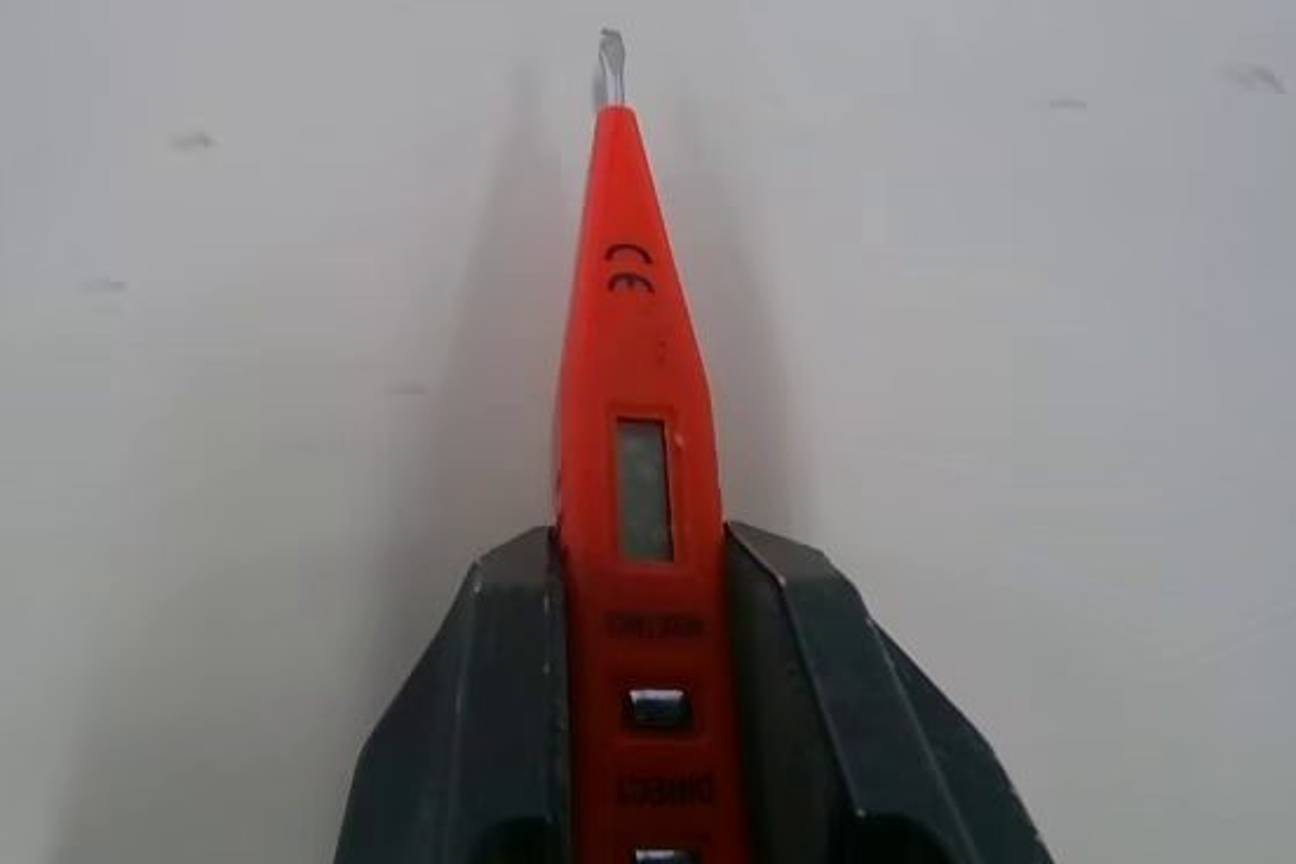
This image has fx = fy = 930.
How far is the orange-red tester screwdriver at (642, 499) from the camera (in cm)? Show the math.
True size ≈ 1.5 cm
Endpoints: (558, 503), (720, 496)
Size in pixels = √((720 - 558)² + (503 - 496)²) = 162 px
Distance = focal length × true size / size in pixels = 930 × 1.5 / 162 = 8.6 cm
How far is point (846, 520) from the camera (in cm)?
10.7
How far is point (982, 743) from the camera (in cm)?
6.4
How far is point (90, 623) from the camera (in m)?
0.097
